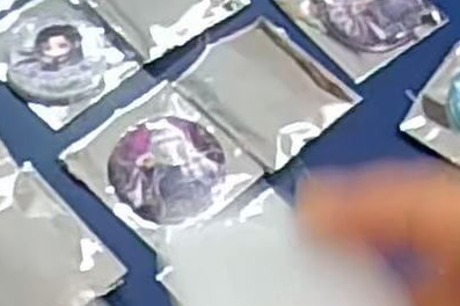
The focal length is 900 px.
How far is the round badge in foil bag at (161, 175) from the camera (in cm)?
58.1
